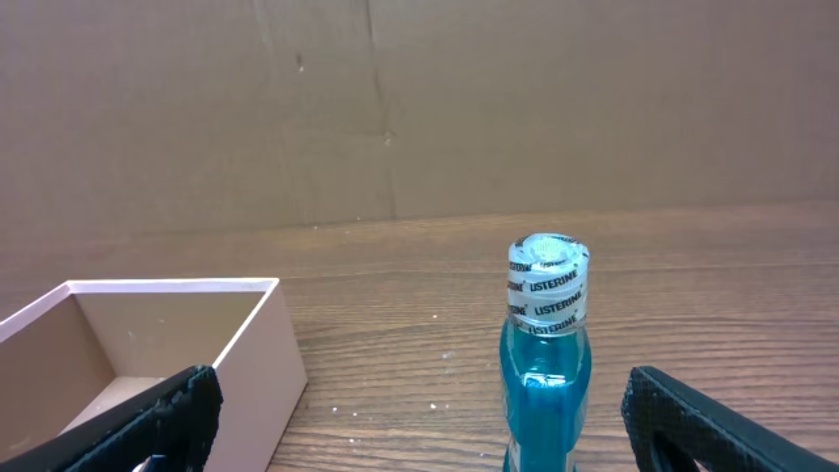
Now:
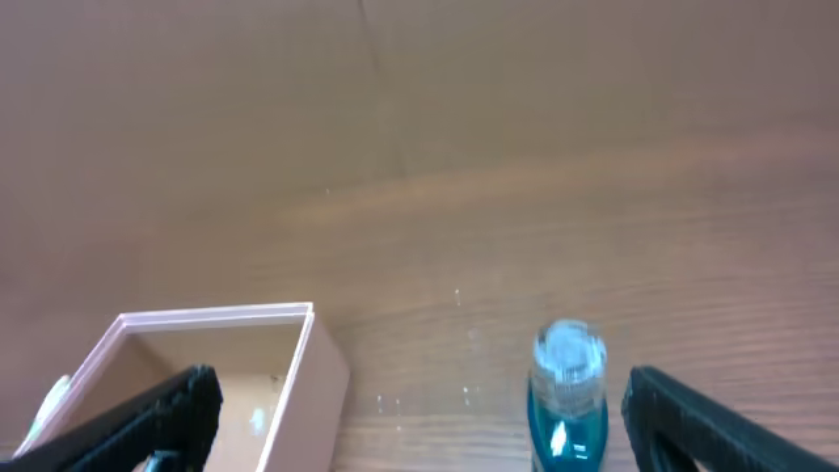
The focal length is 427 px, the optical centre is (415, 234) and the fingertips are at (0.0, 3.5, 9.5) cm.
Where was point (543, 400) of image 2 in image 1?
[518, 320]
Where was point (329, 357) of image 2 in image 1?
[286, 344]
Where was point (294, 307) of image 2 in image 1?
[258, 282]
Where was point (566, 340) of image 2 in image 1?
[546, 242]
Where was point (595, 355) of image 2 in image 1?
[577, 253]
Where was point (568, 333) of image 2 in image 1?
[548, 239]
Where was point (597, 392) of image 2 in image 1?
[578, 303]
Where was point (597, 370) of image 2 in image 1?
[578, 267]
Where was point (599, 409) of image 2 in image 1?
[581, 333]
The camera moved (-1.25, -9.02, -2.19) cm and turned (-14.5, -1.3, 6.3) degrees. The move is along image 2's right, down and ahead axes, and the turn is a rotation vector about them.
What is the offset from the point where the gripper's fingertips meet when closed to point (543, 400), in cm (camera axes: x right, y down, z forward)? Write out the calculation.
Same point in image 1: (518, 320)
Lens distortion: small
With the camera's turn undone = (518, 320) rotated by (14.5, 1.3, -6.3) degrees = (530, 199)
Disparity in y = 199 - 400 = -201 px
Pixels from centre = 199 - 234 = -35 px
Depth = (focal length * move down - pixels from centre * move ahead) / disparity = (427 * (-9.02) - (-35) * (-2.19)) / (-201) = (-3851.54 - 76.65) / (-201) = -3928.19 / (-201) = 19.5 cm
Right of the camera = (x - centre x) * depth / focal length = (543 - 415) * 19.5 / 427 = 5.8 cm
Down from the camera = (y - centre y) * depth / focal length = (400 - 234) * 19.5 / 427 = 7.6 cm
From the fingertips = (right, down, depth) - fingertips = (5.8, 7.6, 19.5) - (0.0, 3.5, 9.5) = (5.8, 4.1, 10.0) cm
Between the fingers? no
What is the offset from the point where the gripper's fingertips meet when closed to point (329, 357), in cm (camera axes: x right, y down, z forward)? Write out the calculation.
Same point in image 1: (286, 344)
Lens distortion: small
With the camera's turn undone = (286, 344) rotated by (14.5, 1.3, -6.3) degrees = (307, 246)
Disparity in y = 246 - 357 = -111 px
Pixels from centre = 246 - 234 = 12 px
Depth = (focal length * move down - pixels from centre * move ahead) / disparity = (427 * (-9.02) - 12 * (-2.19)) / (-111) = (-3851.54 - (-26.28)) / (-111) = -3825.26 / (-111) = 34.5 cm
Right of the camera = (x - centre x) * depth / focal length = (329 - 415) * 34.5 / 427 = -6.9 cm
Down from the camera = (y - centre y) * depth / focal length = (357 - 234) * 34.5 / 427 = 9.9 cm
From the fingertips = (right, down, depth) - fingertips = (-6.9, 9.9, 34.5) - (0.0, 3.5, 9.5) = (-6.9, 6.4, 25.0) cm
Between the fingers? no
